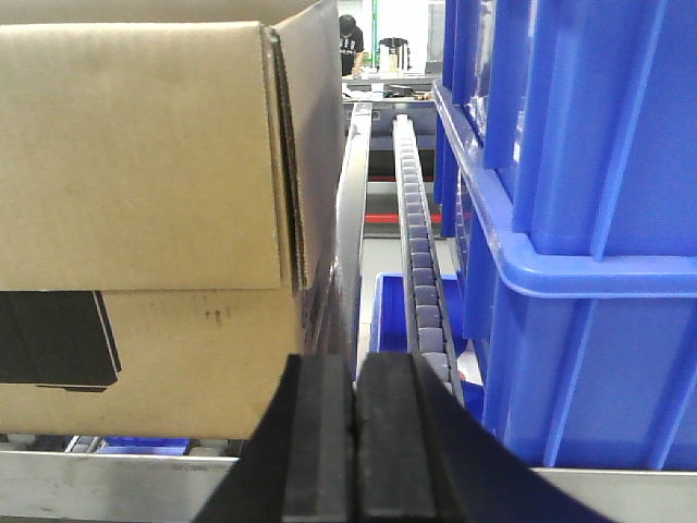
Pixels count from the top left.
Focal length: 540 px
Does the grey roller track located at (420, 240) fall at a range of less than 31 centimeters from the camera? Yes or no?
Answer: no
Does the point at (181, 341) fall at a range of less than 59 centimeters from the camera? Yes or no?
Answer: yes
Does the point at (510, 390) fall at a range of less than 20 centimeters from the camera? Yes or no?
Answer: no
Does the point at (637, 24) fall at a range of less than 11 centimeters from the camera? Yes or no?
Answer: no
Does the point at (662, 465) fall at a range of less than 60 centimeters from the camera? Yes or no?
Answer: yes
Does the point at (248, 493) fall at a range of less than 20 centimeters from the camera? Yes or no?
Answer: yes
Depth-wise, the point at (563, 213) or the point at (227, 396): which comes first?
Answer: the point at (563, 213)
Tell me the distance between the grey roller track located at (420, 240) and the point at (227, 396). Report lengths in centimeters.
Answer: around 31.6 centimeters
